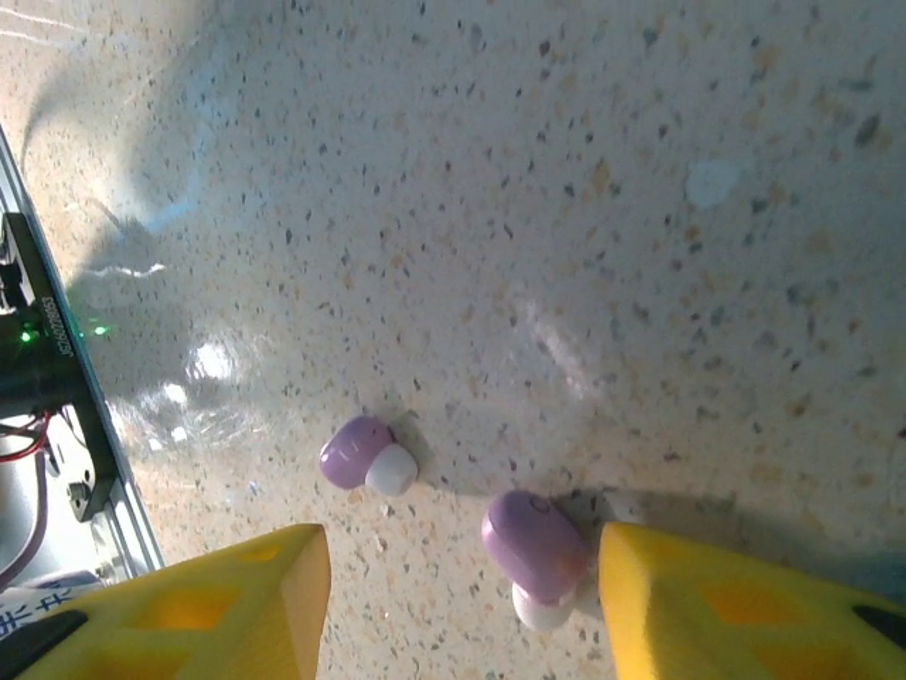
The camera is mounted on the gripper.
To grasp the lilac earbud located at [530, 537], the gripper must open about 0.016 metres.
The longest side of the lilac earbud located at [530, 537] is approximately 0.028 metres.
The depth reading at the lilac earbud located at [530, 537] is 0.104 metres.
